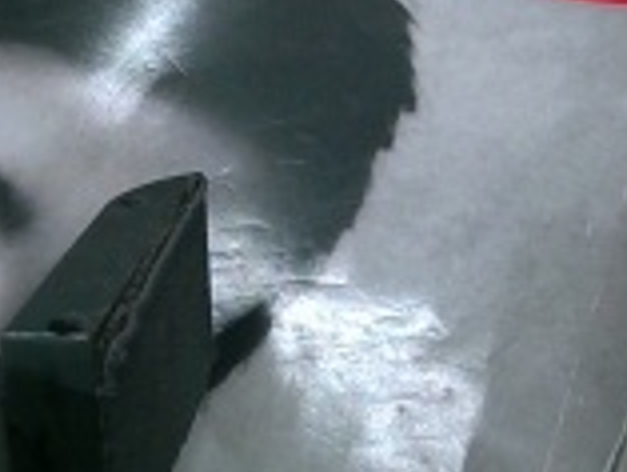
What's the depth to the surface at 305,126? I need it in inches. Roughly is fine. Leave out the unit. 4
The surface at 81,174 further away than the surface at 165,322? Answer yes or no. yes
What distance separates the surface at 49,26 from the camera? I need it in inches. Roughly is fine. Leave out the unit. 5
What is the true 3D distance from the surface at 81,174 to the surface at 49,26? I need it in inches. Roughly is fine. Leave out the unit. 1
What's the depth to the surface at 205,390? I need it in inches. Roughly is fine. Leave out the unit. 4
Is the separation between the surface at 369,266 and the camera under 2 inches? Answer yes or no. no
